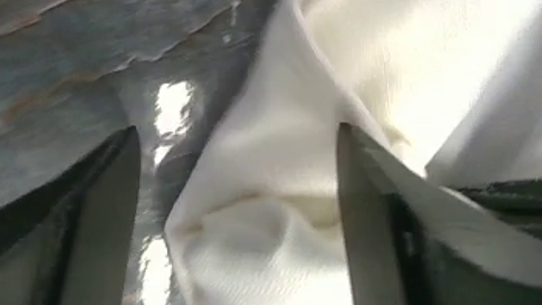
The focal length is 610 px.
1. Range to the napkin at (267, 234)? Round it. Spell it out.
Seven inches
